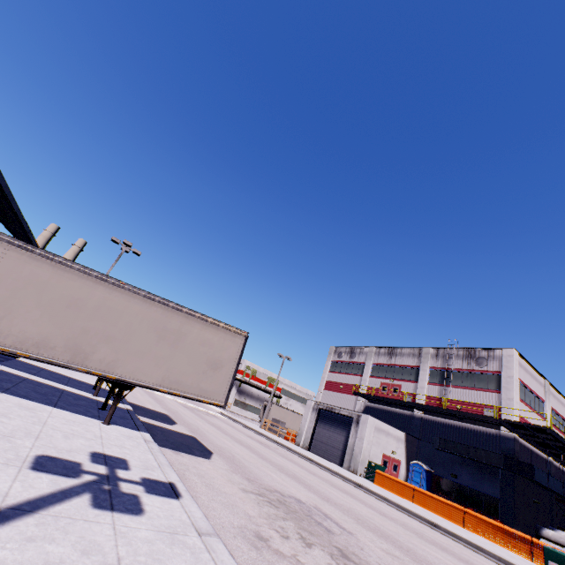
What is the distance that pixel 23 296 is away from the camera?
7684 mm

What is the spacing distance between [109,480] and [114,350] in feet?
15.1

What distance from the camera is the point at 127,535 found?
138 inches

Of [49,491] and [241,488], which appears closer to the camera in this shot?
[49,491]

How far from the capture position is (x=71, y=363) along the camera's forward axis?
8008 mm

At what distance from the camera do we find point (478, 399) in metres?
26.9

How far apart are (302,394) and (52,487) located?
74690mm

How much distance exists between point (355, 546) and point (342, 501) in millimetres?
5701

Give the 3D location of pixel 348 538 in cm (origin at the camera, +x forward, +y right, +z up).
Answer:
(772, 180, -699)

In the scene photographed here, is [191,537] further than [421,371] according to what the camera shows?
No

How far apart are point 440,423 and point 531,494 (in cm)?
788

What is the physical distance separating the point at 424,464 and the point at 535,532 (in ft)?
28.0

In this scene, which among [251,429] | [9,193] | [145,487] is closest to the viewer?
[145,487]

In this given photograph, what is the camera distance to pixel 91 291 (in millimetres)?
8562

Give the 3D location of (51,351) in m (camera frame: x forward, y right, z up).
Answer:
(7.81, -6.38, -1.92)

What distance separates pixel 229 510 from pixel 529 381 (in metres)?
33.6

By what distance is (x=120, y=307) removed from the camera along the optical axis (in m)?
8.91

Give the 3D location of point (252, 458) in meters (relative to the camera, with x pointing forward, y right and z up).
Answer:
(14.12, -1.48, -8.81)

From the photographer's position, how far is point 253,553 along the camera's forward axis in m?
4.89

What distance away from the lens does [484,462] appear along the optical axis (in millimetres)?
23156

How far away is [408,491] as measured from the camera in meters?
20.3

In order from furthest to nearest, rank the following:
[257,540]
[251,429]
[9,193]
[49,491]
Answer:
1. [251,429]
2. [9,193]
3. [257,540]
4. [49,491]

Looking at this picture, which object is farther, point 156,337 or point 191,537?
point 156,337
